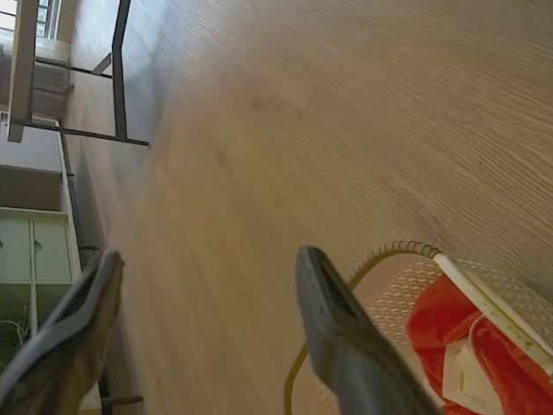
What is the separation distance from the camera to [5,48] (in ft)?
9.426

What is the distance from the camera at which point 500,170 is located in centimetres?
50.5

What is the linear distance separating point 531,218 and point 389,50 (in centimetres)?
30.1

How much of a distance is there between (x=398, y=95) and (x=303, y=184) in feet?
0.745

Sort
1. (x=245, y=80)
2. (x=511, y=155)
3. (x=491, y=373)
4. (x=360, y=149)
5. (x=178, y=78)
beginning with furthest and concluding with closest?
(x=178, y=78)
(x=245, y=80)
(x=360, y=149)
(x=511, y=155)
(x=491, y=373)

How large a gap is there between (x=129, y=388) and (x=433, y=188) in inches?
53.09

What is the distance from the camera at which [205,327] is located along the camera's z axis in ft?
3.453

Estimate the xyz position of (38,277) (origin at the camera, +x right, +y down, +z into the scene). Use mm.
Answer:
(-898, 273, 1537)

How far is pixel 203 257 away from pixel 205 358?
0.787ft

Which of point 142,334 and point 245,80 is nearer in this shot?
point 245,80

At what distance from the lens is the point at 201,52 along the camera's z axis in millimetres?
1179

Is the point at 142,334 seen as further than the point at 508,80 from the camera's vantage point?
Yes

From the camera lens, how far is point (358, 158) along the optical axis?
26.64 inches

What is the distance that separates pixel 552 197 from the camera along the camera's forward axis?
46.4 centimetres

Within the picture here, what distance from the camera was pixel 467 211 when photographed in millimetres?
533

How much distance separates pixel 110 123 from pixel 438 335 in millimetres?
1884

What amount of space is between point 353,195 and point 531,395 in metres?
0.349

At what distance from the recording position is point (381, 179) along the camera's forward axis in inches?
25.09

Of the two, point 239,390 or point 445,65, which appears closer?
point 445,65

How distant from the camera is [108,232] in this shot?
190.1 cm

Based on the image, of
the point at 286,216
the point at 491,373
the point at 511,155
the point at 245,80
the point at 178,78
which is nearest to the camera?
the point at 491,373

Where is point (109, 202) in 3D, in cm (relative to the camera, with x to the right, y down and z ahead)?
(-76.4, -1.9, 191.0)

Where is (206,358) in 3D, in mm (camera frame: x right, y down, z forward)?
(-169, 364, 1043)
